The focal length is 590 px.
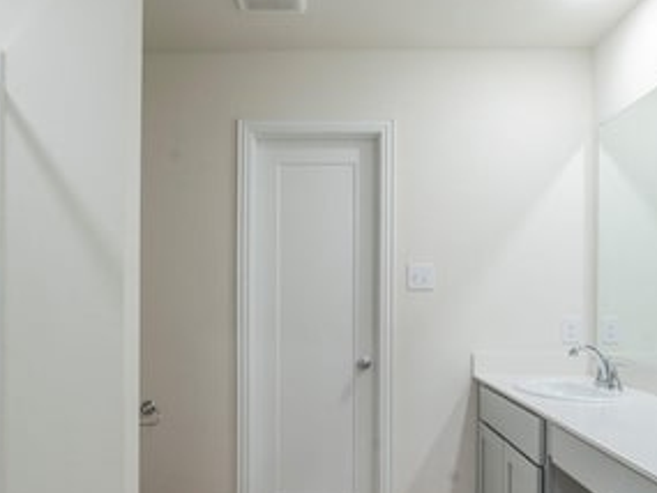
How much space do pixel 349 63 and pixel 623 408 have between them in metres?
1.95

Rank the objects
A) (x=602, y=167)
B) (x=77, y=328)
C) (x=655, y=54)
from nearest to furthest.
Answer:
1. (x=77, y=328)
2. (x=655, y=54)
3. (x=602, y=167)

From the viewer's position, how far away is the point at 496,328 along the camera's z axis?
109 inches

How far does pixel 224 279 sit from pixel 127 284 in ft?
3.40

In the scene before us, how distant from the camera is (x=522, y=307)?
2780mm

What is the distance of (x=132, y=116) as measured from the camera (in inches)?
75.3

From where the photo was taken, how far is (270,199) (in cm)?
299

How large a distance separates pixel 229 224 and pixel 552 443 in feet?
5.76

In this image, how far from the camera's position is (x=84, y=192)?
1.83 m

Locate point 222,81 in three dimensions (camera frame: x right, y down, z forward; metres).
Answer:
(-0.50, -0.77, 2.96)

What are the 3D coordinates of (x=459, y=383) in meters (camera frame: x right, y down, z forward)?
(0.63, 0.67, 2.75)

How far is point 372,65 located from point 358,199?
0.63 metres

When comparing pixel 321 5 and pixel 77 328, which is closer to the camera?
pixel 77 328

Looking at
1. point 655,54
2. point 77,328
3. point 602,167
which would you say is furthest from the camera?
point 602,167

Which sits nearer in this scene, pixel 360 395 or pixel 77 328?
pixel 77 328

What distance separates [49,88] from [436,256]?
1734 millimetres

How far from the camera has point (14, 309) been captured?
71.2 inches

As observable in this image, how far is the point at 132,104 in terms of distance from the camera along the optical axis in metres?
1.91

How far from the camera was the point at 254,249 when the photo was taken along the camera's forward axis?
290 cm

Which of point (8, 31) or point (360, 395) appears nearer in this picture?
point (8, 31)

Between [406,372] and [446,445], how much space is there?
15.6 inches

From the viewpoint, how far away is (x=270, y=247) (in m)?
2.96

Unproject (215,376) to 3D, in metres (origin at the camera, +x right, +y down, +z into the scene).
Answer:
(-0.54, 0.64, 2.80)
